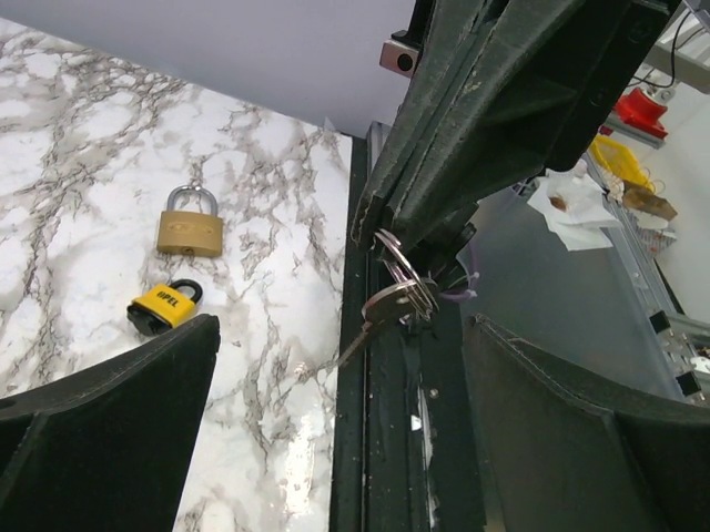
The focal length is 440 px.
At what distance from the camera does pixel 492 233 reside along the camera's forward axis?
70.3 centimetres

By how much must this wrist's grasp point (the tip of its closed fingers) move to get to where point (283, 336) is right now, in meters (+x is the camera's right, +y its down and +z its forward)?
(-0.073, 0.050, 0.313)

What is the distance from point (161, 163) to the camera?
54.1 centimetres

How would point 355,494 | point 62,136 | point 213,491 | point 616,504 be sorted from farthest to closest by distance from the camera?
point 62,136, point 355,494, point 213,491, point 616,504

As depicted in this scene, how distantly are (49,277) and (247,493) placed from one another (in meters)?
0.27

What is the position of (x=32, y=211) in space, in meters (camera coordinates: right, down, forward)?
(-0.334, -0.062, 0.441)

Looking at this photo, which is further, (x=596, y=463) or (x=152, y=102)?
(x=152, y=102)

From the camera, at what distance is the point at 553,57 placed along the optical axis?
121mm

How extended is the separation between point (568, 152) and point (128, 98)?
0.62 m

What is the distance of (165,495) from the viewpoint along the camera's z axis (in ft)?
0.36

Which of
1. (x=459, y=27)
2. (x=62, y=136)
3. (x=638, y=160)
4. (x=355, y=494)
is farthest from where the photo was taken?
(x=638, y=160)

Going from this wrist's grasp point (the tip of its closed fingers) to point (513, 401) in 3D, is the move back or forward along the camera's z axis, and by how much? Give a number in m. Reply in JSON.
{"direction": "back", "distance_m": 0.046}

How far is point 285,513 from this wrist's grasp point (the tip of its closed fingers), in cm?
29.0

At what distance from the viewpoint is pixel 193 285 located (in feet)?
1.46

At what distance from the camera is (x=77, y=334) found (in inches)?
15.24

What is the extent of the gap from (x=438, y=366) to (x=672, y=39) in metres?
0.61

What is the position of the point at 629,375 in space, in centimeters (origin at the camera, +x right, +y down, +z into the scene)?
(39.5, 15.1, 62.5)

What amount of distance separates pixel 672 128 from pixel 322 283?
9.482 feet

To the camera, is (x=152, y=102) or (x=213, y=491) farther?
(x=152, y=102)

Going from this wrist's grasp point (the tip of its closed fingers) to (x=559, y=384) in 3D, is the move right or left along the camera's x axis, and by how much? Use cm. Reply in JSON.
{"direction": "right", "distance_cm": 4.7}

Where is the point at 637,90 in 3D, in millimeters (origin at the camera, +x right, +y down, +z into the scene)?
(807, -523, 1240)

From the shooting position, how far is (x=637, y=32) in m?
0.11

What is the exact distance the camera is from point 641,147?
2693 mm

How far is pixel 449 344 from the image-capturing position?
0.54m

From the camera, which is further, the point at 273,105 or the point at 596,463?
the point at 273,105

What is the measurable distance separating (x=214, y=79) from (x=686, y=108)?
285.1 cm

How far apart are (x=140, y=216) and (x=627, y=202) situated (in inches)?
100.82
